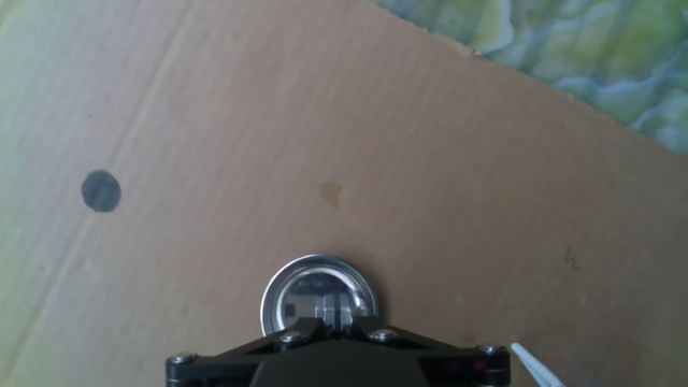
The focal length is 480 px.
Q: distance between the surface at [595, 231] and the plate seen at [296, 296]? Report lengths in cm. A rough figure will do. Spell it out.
seventeen centimetres
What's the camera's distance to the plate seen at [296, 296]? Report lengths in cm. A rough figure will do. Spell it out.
twenty-five centimetres
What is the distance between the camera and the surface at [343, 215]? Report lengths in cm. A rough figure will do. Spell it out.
twenty-six centimetres
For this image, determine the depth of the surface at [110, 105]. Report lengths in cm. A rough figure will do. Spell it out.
twenty-six centimetres
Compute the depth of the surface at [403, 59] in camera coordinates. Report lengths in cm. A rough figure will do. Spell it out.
twenty-seven centimetres
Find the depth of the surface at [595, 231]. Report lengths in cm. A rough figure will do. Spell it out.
twenty-seven centimetres
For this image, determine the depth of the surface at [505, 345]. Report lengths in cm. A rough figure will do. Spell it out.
twenty-seven centimetres
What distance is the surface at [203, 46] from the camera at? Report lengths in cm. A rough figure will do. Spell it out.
twenty-six centimetres
